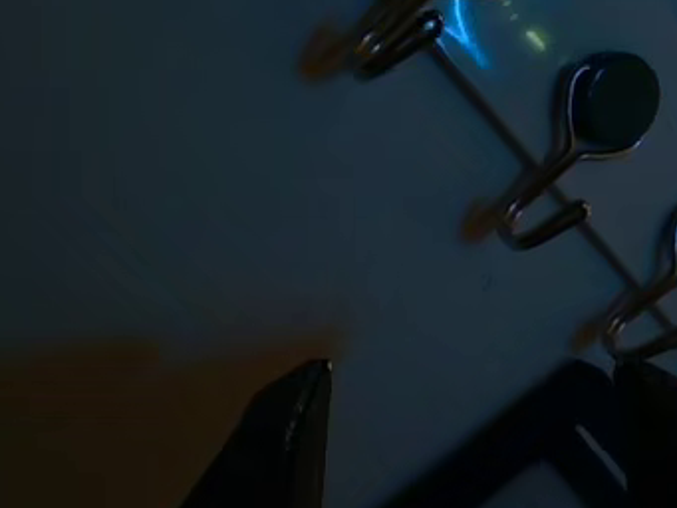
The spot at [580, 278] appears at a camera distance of 6.7 inches.
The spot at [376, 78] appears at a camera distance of 5.7 inches.
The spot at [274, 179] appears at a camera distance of 5.7 inches.
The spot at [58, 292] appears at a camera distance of 5.6 inches.
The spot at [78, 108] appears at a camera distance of 5.3 inches.
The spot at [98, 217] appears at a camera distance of 5.5 inches.
